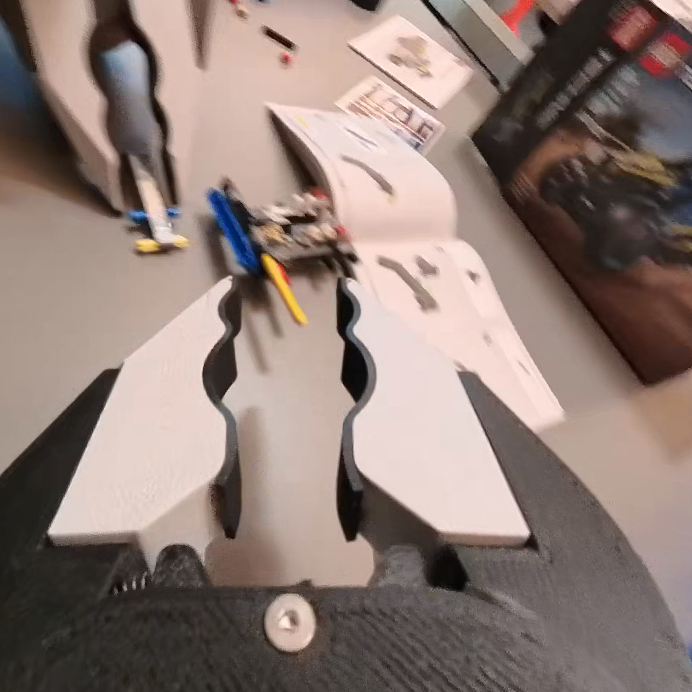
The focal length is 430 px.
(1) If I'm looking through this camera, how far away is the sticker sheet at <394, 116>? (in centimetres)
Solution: 37.3 cm
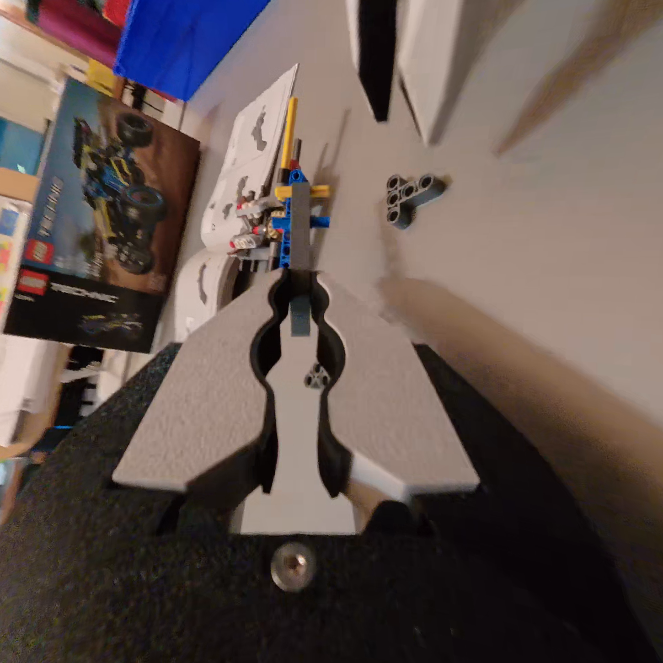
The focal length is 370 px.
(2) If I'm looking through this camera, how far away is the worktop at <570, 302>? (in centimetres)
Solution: 11.1 cm
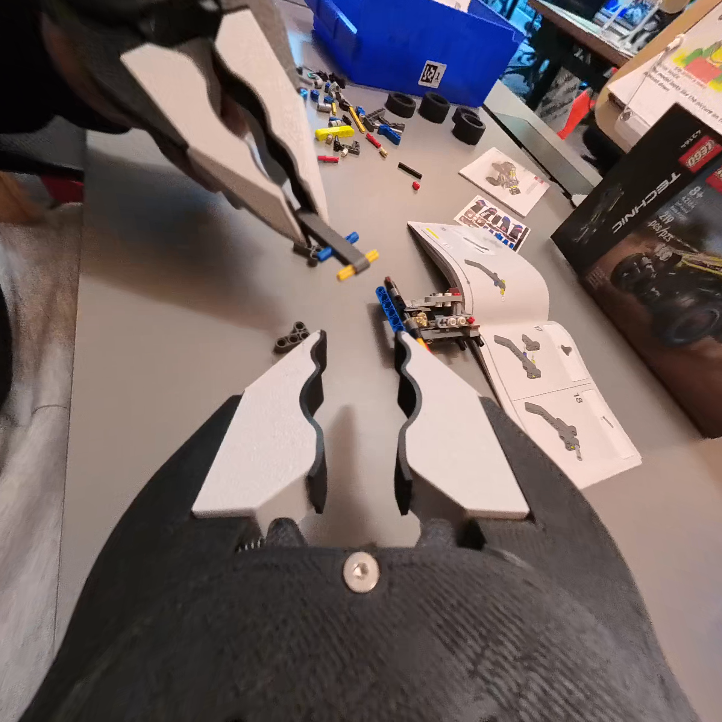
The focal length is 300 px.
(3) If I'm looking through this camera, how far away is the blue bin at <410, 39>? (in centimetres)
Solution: 42.3 cm
